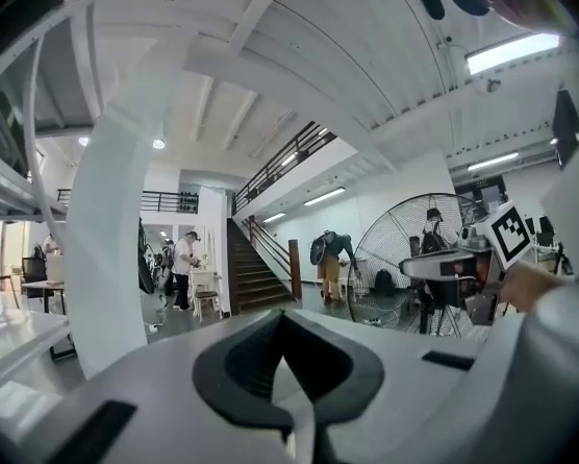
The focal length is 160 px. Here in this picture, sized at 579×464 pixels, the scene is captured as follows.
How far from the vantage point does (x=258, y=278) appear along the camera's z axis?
3.411m

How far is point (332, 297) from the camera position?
265.4 cm

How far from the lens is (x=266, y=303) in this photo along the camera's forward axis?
9.124 ft

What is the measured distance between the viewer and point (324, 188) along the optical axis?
12.336 feet

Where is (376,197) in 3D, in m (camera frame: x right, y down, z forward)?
(1.809, -0.715, 3.004)

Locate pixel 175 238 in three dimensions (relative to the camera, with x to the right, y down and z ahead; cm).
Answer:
(-408.8, 21.6, 481.4)

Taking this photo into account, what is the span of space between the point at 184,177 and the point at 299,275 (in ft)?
20.532

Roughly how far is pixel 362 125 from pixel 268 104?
4171mm

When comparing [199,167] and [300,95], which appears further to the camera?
[199,167]

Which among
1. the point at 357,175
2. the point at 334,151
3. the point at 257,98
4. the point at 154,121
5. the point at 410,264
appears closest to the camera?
the point at 410,264

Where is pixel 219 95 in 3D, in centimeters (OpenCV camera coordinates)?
(-212.3, -428.5, 367.6)

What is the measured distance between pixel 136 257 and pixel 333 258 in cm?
248.0

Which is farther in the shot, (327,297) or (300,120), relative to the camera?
(300,120)

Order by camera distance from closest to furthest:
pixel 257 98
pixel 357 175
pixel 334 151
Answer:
pixel 334 151, pixel 357 175, pixel 257 98

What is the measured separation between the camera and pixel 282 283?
345.7 centimetres

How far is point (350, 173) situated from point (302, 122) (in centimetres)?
340.1

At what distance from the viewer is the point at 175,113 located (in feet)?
12.105

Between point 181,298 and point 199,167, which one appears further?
point 199,167

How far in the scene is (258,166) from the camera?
726.9 centimetres

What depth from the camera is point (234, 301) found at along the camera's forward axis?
2.340m

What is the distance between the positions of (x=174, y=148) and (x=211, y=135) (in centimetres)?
158.7

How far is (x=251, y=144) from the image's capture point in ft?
20.400

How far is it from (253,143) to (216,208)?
496.7cm
